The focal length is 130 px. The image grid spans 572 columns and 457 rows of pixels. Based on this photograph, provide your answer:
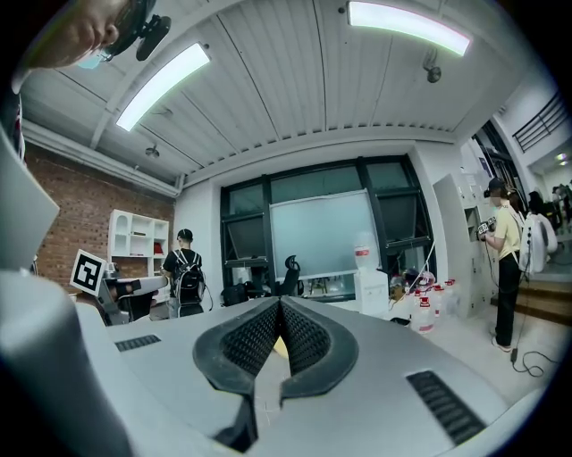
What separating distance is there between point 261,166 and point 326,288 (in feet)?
7.290

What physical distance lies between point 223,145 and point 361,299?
2.775m

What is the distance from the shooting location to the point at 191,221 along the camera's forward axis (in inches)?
88.39

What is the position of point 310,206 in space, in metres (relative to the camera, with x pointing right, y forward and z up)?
(0.432, 2.110, 0.353)

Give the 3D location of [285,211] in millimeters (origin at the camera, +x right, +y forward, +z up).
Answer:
(34, 2201, 291)

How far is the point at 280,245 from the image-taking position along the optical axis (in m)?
2.139

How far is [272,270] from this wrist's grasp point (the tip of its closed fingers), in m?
2.019

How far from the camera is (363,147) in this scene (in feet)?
5.600

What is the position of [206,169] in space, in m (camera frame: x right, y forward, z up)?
(-1.447, 2.233, 1.130)

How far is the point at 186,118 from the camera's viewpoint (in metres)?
1.189

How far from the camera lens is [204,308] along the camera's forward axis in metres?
1.894

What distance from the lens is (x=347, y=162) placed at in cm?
204.0

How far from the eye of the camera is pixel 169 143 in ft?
4.812

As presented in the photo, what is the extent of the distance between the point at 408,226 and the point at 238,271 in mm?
3098

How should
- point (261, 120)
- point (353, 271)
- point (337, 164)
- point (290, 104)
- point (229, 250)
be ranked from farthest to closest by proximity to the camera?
point (229, 250) > point (337, 164) > point (353, 271) > point (261, 120) > point (290, 104)

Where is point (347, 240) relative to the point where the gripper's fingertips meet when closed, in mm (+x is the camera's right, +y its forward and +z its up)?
(961, 1797, -124)

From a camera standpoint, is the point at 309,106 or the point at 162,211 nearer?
the point at 309,106

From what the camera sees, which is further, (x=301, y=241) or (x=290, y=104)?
(x=301, y=241)

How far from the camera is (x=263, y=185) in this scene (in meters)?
2.299

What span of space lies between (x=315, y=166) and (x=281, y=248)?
1508 millimetres

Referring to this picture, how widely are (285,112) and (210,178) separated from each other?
174.3 centimetres

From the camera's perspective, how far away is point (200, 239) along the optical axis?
211.9 cm

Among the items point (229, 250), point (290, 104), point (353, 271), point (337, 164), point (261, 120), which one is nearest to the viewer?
point (290, 104)

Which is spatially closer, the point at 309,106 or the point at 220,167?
the point at 309,106

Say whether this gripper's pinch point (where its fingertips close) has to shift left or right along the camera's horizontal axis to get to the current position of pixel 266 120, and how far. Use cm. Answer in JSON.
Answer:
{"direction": "left", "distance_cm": 21.3}

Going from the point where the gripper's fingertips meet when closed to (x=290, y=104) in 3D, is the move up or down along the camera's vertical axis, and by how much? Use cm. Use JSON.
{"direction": "up", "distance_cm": 156.0}

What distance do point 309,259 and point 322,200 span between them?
3.112 feet
